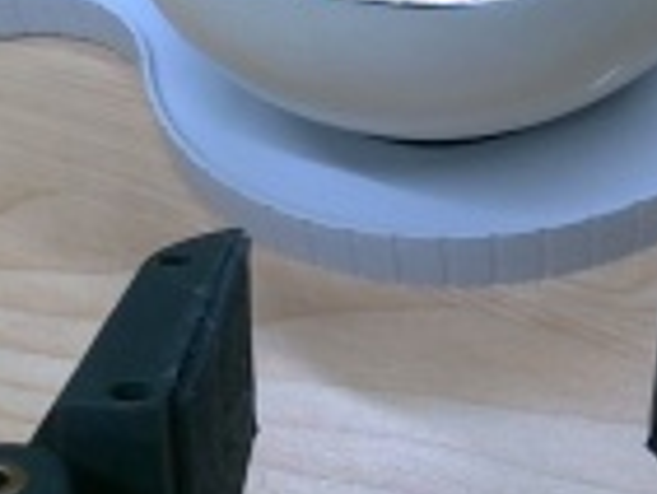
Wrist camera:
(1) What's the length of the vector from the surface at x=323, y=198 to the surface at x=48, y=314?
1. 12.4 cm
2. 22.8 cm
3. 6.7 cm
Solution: 3.
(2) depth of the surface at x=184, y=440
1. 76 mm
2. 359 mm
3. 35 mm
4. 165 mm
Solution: 1.
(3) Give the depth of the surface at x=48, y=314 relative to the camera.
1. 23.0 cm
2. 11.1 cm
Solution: 1.
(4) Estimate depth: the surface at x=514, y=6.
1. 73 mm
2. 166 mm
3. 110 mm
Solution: 2.
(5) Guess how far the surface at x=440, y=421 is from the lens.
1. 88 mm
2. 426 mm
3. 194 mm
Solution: 3.
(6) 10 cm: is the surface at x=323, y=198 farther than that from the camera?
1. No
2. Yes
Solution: 2.
